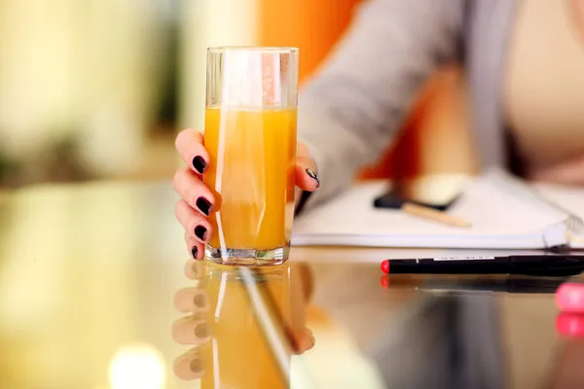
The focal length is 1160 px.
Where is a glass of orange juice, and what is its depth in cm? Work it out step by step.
Pixel: (250, 152)
Edges: (250, 263), (252, 47)
Apparent size = sqrt((252 - 250)**2 + (263 - 47)**2) = 216 px
True size ~ 15.3 cm
Distance from the camera = focal length * true size / apparent size = 1160 * 15.3 / 216 = 82.2 cm
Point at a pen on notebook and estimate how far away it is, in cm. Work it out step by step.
Pixel: (434, 215)
Edges: (402, 206), (470, 226)
Apparent size = sqrt((470 - 402)**2 + (226 - 206)**2) = 71 px
True size ~ 5.9 cm
Distance from the camera = focal length * true size / apparent size = 1160 * 5.9 / 71 = 96.4 cm
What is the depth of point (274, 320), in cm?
72.2
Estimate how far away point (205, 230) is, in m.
0.818
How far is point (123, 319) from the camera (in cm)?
72.7
